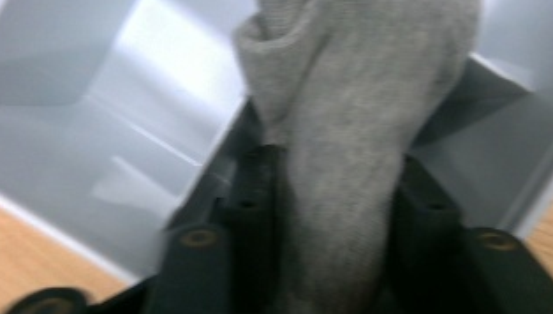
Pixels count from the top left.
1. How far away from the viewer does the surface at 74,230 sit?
76 mm
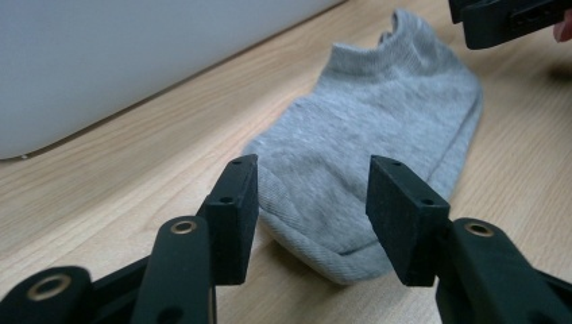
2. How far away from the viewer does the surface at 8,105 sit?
115 mm
